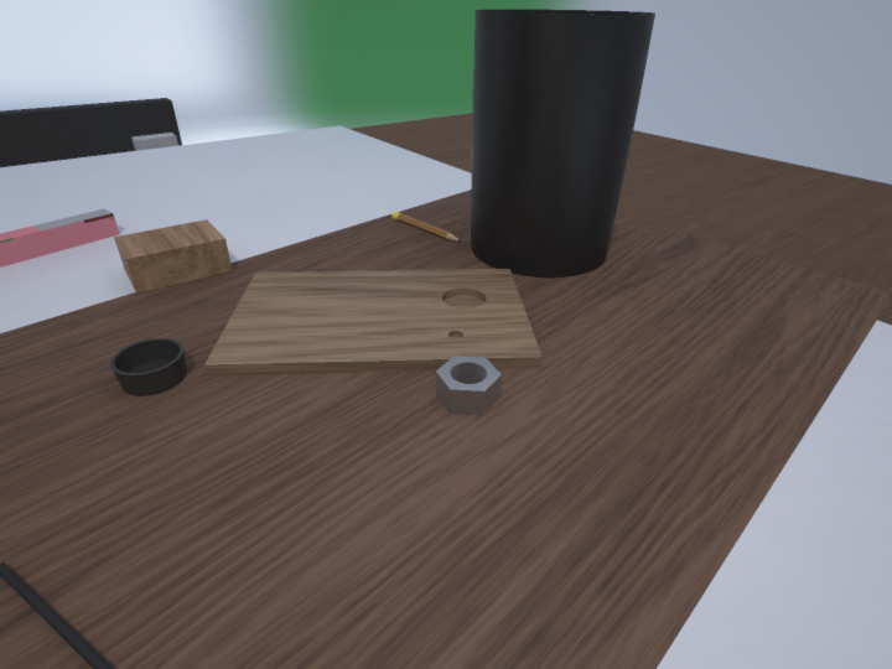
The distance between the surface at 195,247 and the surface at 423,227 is 20.6 cm.
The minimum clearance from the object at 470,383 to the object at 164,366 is 15.0 cm.
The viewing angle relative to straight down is 58 deg.
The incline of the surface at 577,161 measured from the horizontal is 89 deg.
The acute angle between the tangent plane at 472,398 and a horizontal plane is 90 deg.
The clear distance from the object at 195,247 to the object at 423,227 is 17.2 cm.
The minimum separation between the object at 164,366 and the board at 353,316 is 1.2 cm.
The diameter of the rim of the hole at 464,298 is 3.2 cm.
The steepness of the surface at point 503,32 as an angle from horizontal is 90 deg.
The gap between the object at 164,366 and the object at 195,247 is 10.3 cm.
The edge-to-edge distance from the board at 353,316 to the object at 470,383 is 1.0 cm.
